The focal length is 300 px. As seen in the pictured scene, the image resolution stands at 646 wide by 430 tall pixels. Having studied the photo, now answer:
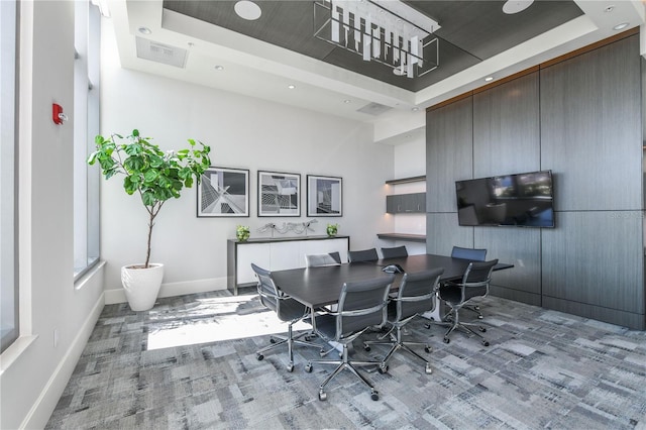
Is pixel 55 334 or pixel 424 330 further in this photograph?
pixel 424 330

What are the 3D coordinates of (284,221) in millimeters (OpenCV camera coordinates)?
(-794, 134, 6078)

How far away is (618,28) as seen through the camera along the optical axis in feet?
11.3

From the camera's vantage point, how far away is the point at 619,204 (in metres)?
3.61

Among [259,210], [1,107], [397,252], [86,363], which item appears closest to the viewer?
[1,107]

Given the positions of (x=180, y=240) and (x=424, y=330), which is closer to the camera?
(x=424, y=330)

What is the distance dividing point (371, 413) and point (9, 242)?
8.11 ft

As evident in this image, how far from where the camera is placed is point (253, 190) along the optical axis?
18.7 feet

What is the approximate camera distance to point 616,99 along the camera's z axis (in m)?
3.63

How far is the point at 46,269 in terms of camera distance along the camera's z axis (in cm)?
206

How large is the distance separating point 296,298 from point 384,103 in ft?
14.4

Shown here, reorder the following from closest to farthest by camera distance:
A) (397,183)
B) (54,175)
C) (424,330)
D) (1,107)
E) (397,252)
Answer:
1. (1,107)
2. (54,175)
3. (424,330)
4. (397,252)
5. (397,183)

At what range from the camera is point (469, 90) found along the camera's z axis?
516 centimetres

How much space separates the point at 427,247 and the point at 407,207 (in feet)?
4.06

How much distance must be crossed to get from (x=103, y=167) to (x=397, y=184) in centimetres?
600

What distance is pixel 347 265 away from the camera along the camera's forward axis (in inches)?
145

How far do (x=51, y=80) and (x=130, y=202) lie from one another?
287 centimetres

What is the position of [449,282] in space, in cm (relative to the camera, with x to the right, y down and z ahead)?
(143, 76, 336)

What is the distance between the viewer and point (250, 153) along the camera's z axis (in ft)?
18.7

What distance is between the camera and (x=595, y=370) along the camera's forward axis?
2.60m

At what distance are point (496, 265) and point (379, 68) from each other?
3358 mm

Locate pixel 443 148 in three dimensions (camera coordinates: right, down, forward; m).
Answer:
(2.34, -1.28, 5.76)
